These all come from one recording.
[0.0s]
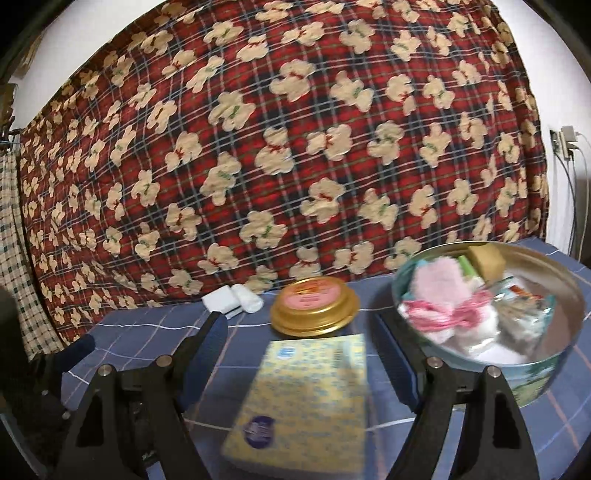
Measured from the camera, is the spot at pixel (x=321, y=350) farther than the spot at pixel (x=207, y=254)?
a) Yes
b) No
b
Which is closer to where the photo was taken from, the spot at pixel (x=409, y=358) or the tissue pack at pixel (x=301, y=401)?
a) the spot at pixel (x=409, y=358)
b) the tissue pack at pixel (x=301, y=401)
a
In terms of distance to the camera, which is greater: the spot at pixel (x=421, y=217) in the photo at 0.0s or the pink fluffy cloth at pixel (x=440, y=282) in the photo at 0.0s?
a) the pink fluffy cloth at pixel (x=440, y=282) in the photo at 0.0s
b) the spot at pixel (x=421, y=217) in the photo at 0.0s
b
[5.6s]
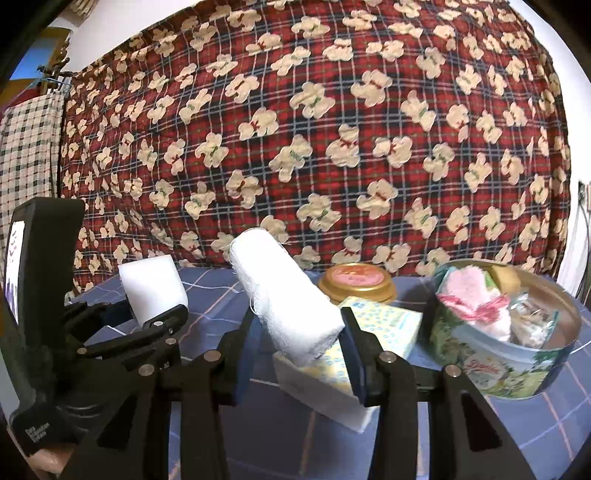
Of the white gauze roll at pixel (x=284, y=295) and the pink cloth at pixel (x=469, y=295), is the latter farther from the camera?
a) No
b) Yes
b
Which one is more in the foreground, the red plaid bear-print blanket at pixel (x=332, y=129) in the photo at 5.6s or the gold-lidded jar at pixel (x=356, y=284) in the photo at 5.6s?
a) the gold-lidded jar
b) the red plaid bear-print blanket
a
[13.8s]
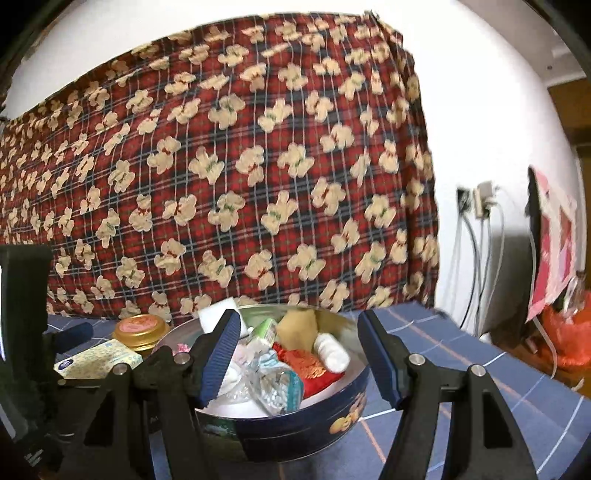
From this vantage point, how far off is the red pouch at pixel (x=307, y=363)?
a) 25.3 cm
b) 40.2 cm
a
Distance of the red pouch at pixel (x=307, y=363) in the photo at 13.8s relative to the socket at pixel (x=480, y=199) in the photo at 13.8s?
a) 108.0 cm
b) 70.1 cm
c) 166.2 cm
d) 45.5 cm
b
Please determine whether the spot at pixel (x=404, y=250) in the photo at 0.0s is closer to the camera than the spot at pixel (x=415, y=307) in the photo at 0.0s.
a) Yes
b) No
b
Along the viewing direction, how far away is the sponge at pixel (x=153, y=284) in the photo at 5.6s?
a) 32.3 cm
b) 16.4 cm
b
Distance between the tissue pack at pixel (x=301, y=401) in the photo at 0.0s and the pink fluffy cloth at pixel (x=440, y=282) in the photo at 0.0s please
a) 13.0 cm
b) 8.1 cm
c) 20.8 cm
c
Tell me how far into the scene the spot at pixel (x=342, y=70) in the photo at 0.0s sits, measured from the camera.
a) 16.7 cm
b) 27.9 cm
b
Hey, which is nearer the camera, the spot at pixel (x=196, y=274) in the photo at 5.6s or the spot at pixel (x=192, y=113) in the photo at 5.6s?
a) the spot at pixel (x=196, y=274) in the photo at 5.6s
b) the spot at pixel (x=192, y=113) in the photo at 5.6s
b
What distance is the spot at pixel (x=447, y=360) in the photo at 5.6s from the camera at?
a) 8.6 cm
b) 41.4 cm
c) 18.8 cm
c
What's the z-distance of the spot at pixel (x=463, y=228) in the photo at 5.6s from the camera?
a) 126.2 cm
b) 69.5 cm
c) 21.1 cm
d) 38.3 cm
d
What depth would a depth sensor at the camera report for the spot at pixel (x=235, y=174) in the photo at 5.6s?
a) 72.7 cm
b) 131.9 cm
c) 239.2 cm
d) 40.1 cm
d
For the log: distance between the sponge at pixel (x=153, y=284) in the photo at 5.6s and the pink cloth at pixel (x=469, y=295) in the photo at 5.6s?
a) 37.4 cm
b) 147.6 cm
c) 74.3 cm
a
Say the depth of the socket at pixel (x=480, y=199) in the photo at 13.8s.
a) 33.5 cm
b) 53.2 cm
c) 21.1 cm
b
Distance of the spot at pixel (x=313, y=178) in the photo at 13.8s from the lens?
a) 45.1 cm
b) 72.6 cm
a
